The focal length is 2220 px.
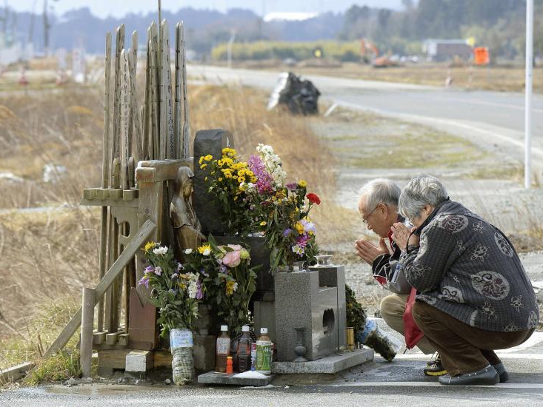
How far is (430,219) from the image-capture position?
44.1ft

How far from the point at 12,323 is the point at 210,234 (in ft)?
25.0

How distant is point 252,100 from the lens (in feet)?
206

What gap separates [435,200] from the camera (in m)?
13.4

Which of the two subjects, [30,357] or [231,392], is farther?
[30,357]

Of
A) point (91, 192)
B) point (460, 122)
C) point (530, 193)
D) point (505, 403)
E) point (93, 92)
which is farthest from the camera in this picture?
point (93, 92)

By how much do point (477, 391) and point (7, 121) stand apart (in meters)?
19.7

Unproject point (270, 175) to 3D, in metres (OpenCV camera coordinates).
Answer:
(-0.01, -0.19, 15.09)

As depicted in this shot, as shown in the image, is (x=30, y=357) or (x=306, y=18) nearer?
(x=30, y=357)

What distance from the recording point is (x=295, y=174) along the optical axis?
108ft

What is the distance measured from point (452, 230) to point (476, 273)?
29cm

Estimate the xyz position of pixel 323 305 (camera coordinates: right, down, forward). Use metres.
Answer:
(0.35, 0.68, 14.89)

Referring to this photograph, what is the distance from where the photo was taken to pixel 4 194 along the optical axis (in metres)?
41.8

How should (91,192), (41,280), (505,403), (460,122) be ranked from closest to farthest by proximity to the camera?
(505,403) < (91,192) < (41,280) < (460,122)

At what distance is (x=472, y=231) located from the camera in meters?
13.1

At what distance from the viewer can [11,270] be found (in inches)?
1007

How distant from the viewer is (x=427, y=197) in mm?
13321

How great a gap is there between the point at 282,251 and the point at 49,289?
863cm

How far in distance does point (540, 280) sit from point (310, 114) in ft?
149

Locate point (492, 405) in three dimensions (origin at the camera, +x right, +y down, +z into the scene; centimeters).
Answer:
(123, 113, 1242)

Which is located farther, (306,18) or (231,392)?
(306,18)

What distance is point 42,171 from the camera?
50.2m

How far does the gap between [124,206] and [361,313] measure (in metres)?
1.87
